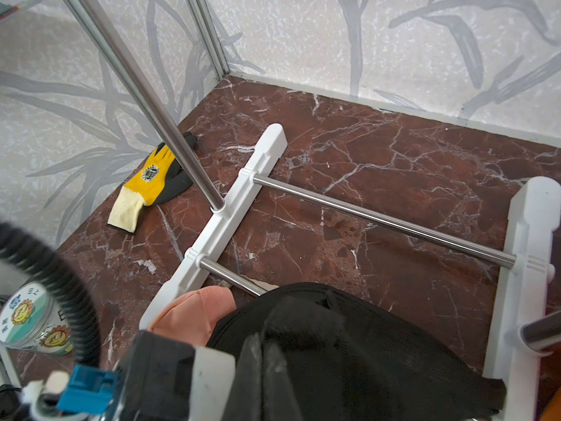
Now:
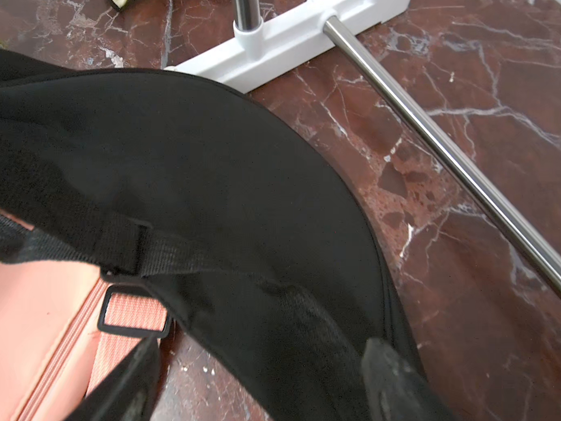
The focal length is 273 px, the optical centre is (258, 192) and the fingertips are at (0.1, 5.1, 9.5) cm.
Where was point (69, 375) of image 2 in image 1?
out of view
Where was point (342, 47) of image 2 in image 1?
[266, 185]
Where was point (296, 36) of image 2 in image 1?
[243, 193]
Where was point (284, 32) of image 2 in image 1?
[237, 196]
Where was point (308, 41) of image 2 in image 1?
[250, 192]
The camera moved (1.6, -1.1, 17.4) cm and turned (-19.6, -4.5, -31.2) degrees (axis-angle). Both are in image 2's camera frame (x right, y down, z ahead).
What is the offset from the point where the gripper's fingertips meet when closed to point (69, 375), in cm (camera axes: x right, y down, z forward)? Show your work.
In image 1: out of view, so can't triangulate
Depth ≈ 17.1 cm
Right of the camera ≈ -11.8 cm
Down from the camera ≈ 10.7 cm
From the fingertips = (right, down, depth) - fingertips = (-11.8, 10.7, 17.1) - (0.1, 5.1, 9.5) = (-11.9, 5.6, 7.6) cm
Would closing now pinch that exact spot? no
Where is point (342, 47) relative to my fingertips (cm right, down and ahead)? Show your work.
In image 1: (266, 185)
Lens distortion: small, but non-square pixels can throw off triangulation
Depth ≈ 25.3 cm
Right of the camera ≈ 7.8 cm
Down from the camera ≈ -12.5 cm
From the fingertips = (right, down, depth) - fingertips = (7.8, -12.5, 25.3) - (0.1, 5.1, 9.5) = (7.7, -17.6, 15.8) cm
Would closing now pinch that exact spot? no
